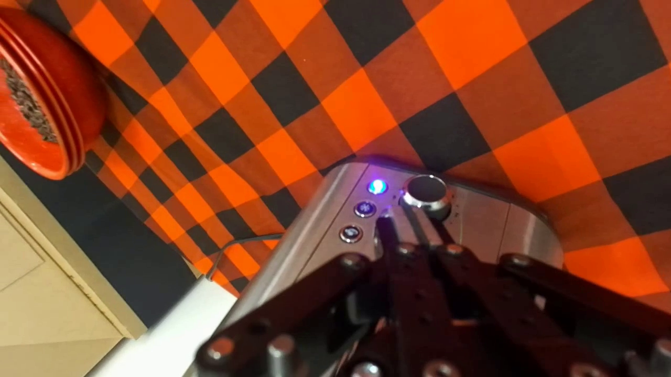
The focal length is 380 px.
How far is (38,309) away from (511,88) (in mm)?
902

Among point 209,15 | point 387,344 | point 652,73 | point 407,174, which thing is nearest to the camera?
point 387,344

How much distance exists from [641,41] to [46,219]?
86.6 cm

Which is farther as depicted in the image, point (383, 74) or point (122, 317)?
point (122, 317)

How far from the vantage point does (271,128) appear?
29.4cm

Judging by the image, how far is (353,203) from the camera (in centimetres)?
21.9

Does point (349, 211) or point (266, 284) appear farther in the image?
point (349, 211)

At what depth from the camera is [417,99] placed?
0.226 metres

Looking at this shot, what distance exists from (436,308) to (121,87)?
1.202 ft

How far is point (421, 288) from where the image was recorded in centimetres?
10.0

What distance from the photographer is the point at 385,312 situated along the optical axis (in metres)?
0.125

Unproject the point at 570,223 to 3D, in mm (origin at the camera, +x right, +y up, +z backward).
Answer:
(136, -20, -224)

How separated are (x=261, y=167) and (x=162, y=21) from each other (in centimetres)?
13.1

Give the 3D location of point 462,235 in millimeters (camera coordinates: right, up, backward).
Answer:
(65, -24, -198)

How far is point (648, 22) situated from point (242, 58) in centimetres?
22.4

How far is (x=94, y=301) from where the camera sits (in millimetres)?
795

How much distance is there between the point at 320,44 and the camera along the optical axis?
23.5cm

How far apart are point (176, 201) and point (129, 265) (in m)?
0.493

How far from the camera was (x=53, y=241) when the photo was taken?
715mm

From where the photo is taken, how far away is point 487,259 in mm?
189

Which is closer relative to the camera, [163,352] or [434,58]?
[434,58]

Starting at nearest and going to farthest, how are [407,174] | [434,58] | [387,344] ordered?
[387,344]
[434,58]
[407,174]

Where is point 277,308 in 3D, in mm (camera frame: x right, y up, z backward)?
(-15, -30, -99)
